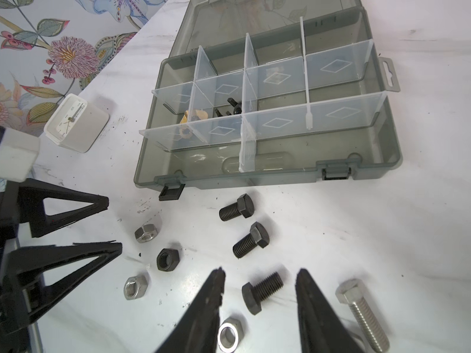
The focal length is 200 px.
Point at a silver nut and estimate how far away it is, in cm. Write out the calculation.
Location: (135, 286)
Endpoints: (123, 290), (147, 284)
Span in pixels = sqrt((147 - 123)**2 + (290 - 284)**2) = 25 px
True span ~ 3.0 cm
Distance = focal length * true span / span in pixels = 200 * 3.0 / 25 = 24.0 cm
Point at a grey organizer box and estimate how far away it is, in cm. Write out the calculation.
Location: (312, 129)
Endpoints: (150, 113), (398, 86)
Span in pixels = sqrt((398 - 150)**2 + (113 - 86)**2) = 249 px
True span ~ 31.4 cm
Distance = focal length * true span / span in pixels = 200 * 31.4 / 249 = 25.2 cm
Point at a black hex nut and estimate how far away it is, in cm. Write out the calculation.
Location: (169, 256)
Endpoints: (156, 259), (179, 259)
Span in pixels = 179 - 156 = 23 px
True span ~ 2.8 cm
Distance = focal length * true span / span in pixels = 200 * 2.8 / 23 = 24.3 cm
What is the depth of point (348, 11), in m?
0.25
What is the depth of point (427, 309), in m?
0.17
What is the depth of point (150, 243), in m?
0.27
